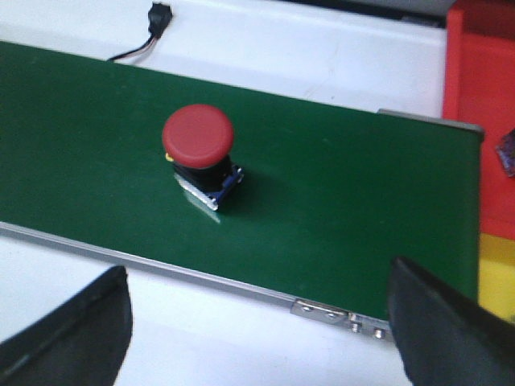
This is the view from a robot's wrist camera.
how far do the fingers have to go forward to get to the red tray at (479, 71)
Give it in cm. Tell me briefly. Approximately 29.6 cm.
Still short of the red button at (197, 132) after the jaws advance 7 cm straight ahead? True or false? true
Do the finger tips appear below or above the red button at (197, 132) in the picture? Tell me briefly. The finger tips appear below the red button at (197, 132) in the picture.
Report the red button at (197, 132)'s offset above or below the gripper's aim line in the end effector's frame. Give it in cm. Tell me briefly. Offset is 2.4 cm up.
